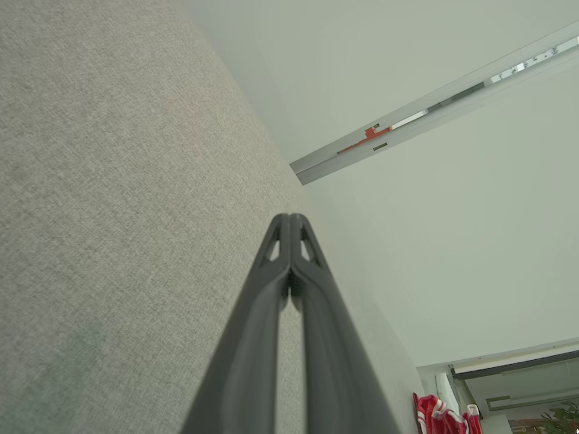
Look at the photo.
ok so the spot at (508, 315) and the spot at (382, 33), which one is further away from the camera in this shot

The spot at (508, 315).

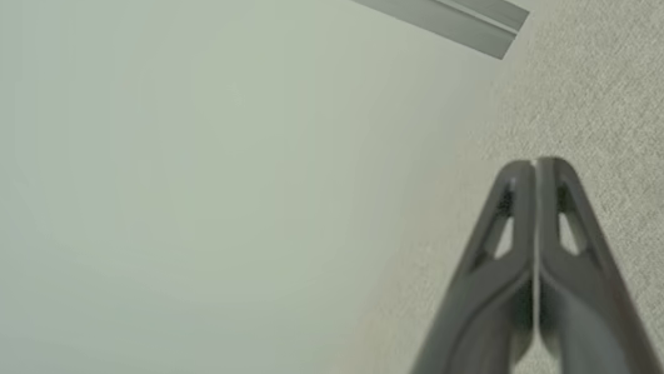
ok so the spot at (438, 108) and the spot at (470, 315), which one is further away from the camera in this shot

The spot at (438, 108).

